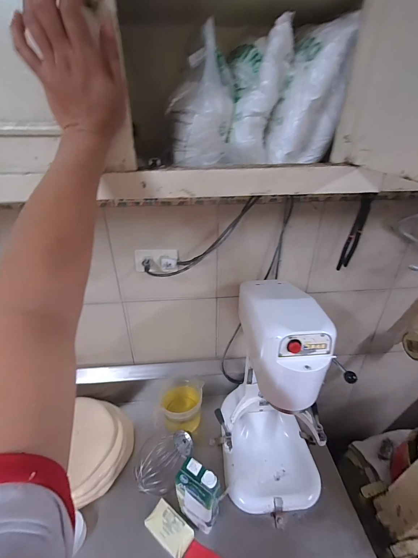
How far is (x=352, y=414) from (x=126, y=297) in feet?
3.677

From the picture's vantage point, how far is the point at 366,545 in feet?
2.080

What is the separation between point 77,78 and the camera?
0.309 metres

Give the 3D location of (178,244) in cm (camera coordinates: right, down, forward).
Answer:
(-8.7, -9.6, 72.9)

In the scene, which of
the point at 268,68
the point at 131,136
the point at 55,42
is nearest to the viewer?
the point at 55,42

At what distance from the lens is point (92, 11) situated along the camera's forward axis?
321mm

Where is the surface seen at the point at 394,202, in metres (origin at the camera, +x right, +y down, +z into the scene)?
(0.489, -0.203, 0.681)

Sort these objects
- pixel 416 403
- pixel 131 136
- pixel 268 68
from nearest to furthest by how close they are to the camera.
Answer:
pixel 131 136 < pixel 268 68 < pixel 416 403

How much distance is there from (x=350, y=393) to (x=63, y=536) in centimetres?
127.6

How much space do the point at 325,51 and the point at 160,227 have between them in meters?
0.492

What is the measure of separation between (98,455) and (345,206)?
0.965m

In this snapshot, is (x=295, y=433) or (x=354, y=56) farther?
(x=295, y=433)

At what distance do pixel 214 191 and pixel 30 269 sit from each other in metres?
0.306

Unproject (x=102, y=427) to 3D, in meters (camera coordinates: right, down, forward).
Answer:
(-0.311, 0.435, 0.756)

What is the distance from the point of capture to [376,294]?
0.896 meters

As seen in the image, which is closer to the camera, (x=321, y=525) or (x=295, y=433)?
(x=321, y=525)

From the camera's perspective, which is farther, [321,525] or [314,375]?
[321,525]

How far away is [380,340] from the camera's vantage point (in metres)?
0.969

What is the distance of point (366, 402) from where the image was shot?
117.5 cm

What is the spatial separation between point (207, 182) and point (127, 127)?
144 mm

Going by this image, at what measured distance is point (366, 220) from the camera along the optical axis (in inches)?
27.81

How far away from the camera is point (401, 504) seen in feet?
2.055

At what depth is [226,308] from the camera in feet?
2.788
